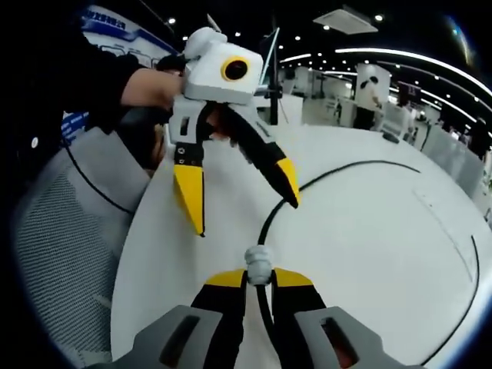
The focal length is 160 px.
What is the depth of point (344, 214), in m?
0.211
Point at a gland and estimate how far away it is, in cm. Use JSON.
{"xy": [259, 264], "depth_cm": 11.0}
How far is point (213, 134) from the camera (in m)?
0.183
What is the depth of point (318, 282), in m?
0.137
